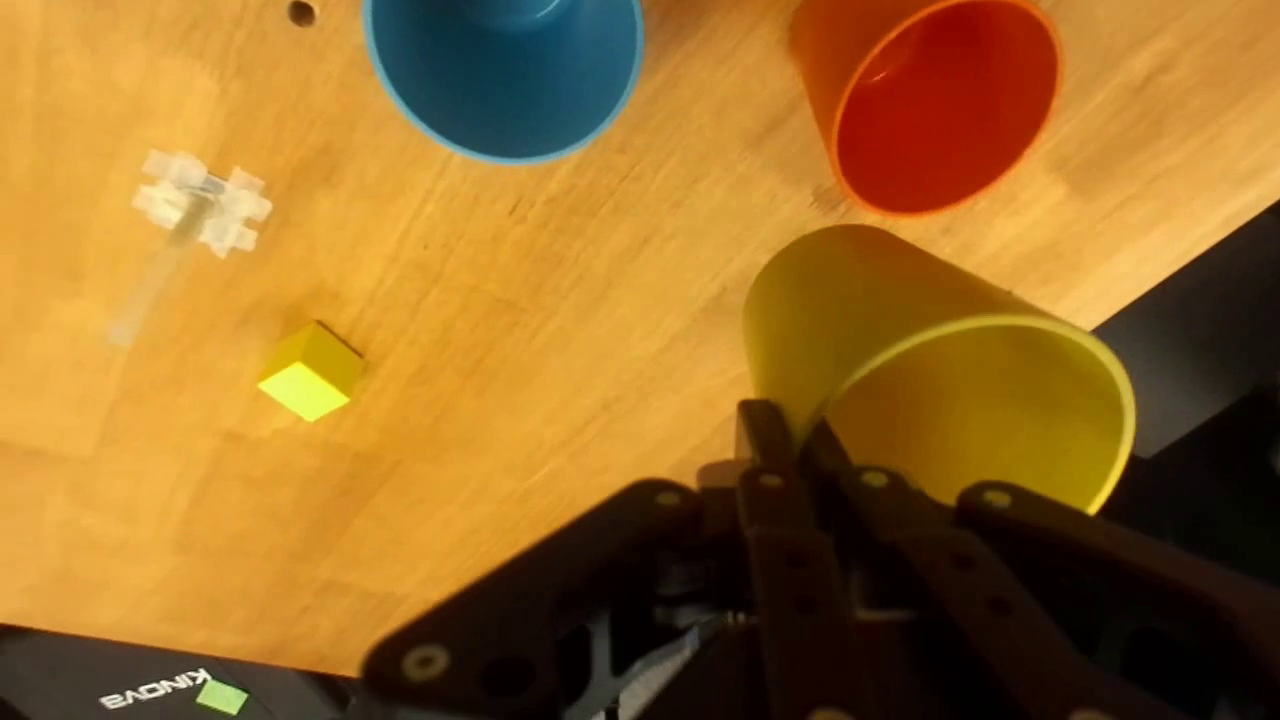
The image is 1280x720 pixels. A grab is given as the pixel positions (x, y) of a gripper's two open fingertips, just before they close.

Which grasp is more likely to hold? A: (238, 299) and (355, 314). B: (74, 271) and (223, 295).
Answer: B

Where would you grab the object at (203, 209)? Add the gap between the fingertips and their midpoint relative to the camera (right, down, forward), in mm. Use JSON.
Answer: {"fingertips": [[109, 290], [197, 299]], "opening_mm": 28, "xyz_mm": [-181, -26, 272]}

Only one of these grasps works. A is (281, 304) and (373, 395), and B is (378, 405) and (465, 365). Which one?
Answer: A

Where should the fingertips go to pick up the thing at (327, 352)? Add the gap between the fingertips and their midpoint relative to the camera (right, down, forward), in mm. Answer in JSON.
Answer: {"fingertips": [[253, 344], [364, 389]], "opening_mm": 59, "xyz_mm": [-174, 2, 384]}

